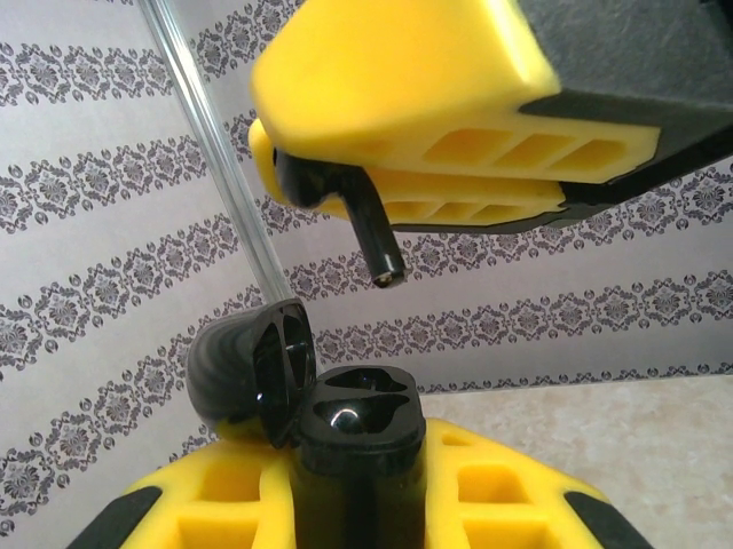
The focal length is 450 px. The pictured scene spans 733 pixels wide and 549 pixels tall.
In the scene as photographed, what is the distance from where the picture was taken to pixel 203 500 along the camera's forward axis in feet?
0.203

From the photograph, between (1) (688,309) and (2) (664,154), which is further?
(1) (688,309)

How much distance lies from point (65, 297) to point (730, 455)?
726 millimetres

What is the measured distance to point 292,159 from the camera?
70mm

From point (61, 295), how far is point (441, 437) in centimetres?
56.7

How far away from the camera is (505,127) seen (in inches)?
2.40

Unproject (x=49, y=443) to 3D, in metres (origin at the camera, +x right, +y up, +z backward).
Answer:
(-0.332, -0.177, -0.478)

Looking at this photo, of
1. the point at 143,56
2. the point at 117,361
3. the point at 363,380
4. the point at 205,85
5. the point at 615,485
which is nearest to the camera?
the point at 363,380

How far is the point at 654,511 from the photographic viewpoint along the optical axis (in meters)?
0.412

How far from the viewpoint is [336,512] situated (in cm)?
6.1

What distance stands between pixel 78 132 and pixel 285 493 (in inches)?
25.63

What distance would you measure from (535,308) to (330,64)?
66.7 cm

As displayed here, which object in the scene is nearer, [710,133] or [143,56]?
[710,133]

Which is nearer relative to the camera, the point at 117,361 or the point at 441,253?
the point at 117,361

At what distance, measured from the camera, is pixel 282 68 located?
63mm

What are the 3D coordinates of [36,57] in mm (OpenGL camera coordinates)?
(-391, 267, -540)

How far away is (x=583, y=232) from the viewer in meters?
0.601

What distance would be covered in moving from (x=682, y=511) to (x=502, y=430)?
0.209 m

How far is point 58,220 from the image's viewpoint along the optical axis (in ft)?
1.735

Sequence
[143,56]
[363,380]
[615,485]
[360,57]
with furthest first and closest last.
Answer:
[143,56] → [615,485] → [363,380] → [360,57]

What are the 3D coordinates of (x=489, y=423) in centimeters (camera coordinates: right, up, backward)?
(17.5, -19.5, -60.2)

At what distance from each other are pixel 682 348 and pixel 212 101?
793mm

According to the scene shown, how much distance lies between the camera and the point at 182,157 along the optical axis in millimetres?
710
